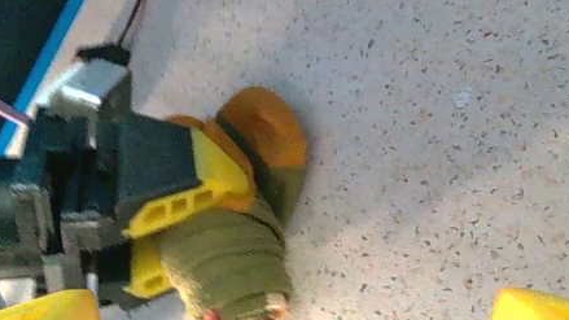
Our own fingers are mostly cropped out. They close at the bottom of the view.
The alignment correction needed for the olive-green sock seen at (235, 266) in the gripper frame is 2.4 centimeters to the left and 7.8 centimeters down.
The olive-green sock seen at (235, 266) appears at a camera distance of 22.0 centimeters.
